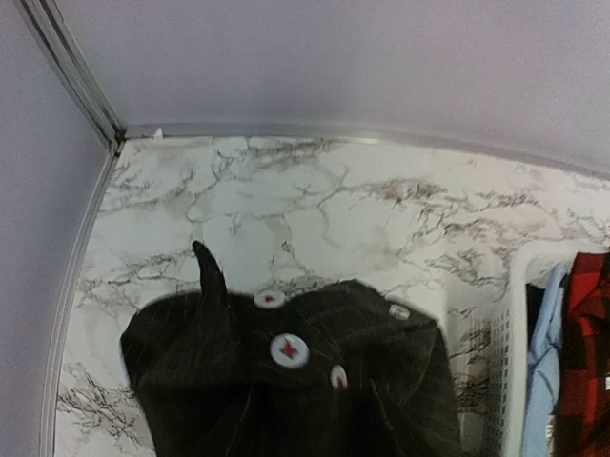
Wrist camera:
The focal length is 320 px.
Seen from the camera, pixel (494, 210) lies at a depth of 14 in.
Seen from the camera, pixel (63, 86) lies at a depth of 12 in.
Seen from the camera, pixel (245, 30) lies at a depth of 11 in.
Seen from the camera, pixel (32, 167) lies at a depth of 11 in.
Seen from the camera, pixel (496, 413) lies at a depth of 9 in.
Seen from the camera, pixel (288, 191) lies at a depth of 14 in.
